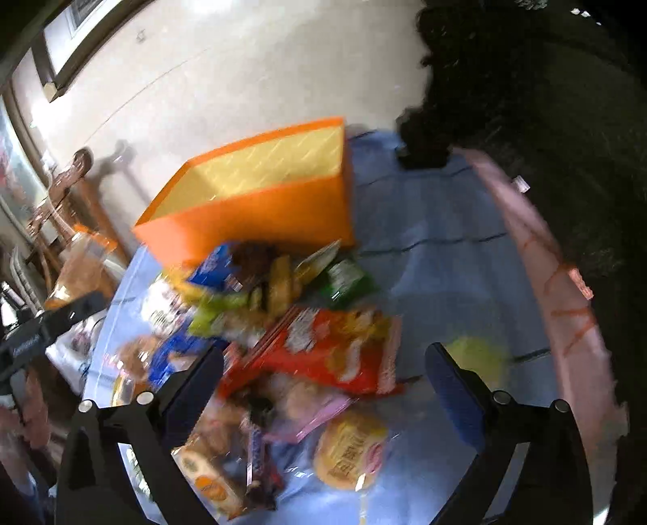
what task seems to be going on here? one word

sorting

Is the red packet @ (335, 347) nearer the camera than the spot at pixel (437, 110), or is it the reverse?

red packet @ (335, 347)

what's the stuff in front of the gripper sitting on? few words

a blue cloth

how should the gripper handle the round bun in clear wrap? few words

grip gently, don't squash it

